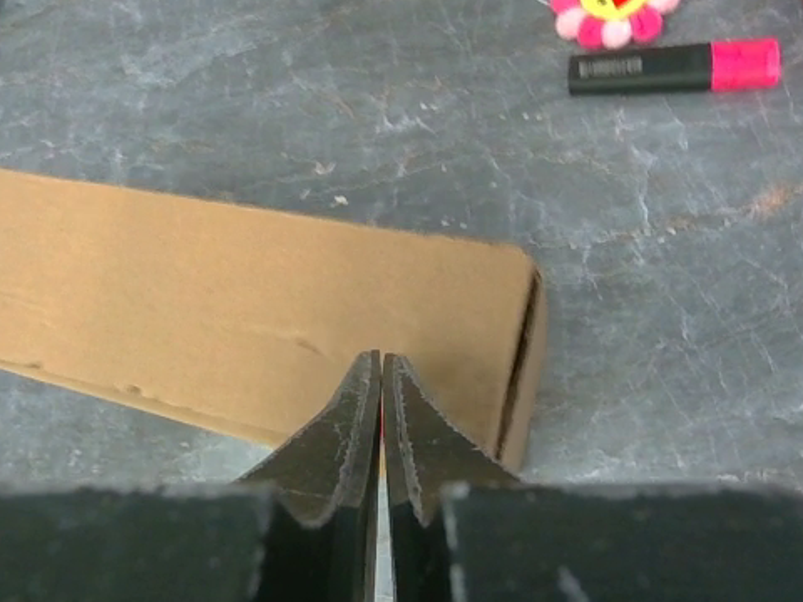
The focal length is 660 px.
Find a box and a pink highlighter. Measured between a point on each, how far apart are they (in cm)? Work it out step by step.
Box: at (204, 313), depth ≈ 18.4 cm
Pink highlighter: at (733, 66), depth ≈ 33.7 cm
Gap across the image ≈ 26.0 cm
Depth gap = 33.7 − 18.4 = 15.3 cm
Total distance = √(gap across the image² + depth gap²) = √(26.0² + 15.3²) = 30.2 cm
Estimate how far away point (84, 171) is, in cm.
43.4
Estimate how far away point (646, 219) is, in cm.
34.4
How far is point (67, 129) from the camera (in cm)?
44.7
